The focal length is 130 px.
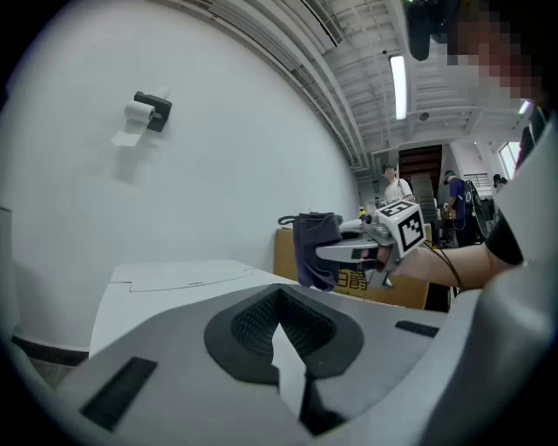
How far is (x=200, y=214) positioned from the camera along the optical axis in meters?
0.524

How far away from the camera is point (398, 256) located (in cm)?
16.1

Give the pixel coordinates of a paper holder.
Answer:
[161, 106]

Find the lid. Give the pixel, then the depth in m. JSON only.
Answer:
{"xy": [174, 280], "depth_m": 0.236}

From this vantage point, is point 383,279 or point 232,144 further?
point 232,144

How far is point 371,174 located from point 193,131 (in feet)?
15.764

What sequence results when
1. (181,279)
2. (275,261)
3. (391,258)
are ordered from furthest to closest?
1. (275,261)
2. (181,279)
3. (391,258)

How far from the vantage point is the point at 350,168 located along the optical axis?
9.408 feet

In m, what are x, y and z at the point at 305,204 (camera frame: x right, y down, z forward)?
(0.231, -0.157, 1.162)

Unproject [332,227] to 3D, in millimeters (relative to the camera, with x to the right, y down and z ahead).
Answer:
(83, 10, 200)

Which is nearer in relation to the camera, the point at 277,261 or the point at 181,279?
the point at 181,279

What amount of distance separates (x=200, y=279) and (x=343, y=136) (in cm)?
341.0

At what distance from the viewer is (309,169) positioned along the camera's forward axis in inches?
49.56

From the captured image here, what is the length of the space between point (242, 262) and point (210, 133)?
2.287 ft

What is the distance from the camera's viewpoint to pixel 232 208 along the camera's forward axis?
64.5 cm

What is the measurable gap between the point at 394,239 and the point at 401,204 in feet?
0.273

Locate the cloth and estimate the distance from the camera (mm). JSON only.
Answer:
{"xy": [311, 247], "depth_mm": 213}

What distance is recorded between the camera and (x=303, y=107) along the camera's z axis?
1356mm

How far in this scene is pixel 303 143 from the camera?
123.6 cm

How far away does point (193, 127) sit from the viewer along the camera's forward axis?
0.485 metres
